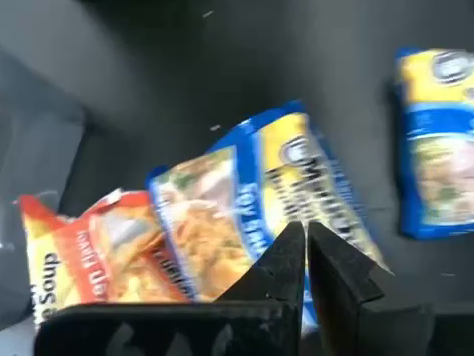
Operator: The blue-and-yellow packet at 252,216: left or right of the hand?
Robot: left
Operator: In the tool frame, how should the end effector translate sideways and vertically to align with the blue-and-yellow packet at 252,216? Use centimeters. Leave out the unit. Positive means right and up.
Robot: (-2, -3)
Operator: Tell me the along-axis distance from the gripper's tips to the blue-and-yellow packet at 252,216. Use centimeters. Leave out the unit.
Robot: 8
